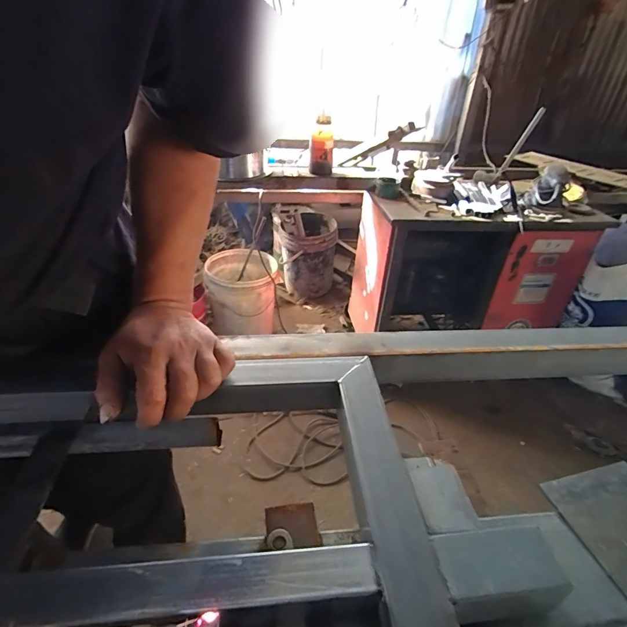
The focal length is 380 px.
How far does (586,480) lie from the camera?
34.8 centimetres

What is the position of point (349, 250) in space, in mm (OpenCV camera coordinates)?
(187, -328, 1984)

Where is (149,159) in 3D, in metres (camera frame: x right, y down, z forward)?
(-0.156, -0.147, 0.366)

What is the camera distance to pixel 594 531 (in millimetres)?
309

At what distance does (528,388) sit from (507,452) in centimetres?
27.2

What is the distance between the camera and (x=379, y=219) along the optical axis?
4.608 feet

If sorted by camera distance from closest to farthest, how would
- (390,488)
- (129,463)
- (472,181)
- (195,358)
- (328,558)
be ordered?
(328,558) → (390,488) → (195,358) → (129,463) → (472,181)

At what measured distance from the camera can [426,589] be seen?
236mm

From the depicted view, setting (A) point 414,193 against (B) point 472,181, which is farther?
(B) point 472,181

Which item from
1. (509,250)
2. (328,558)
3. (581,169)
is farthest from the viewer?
(581,169)

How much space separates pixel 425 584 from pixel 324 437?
1167 millimetres

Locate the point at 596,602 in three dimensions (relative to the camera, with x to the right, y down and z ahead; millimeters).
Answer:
(203, 208, 276)

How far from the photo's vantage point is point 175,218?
38.7 centimetres

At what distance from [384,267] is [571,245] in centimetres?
62.8

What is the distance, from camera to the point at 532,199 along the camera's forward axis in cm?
130.2

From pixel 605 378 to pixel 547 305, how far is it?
15.85 inches

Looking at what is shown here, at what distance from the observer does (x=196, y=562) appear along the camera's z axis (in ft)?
0.810

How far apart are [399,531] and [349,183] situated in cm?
130.1

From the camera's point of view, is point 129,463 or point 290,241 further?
point 290,241

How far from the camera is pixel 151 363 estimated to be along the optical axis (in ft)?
1.084

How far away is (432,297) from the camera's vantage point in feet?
5.250

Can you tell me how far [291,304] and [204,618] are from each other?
185.6 centimetres

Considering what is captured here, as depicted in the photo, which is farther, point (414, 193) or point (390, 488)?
point (414, 193)
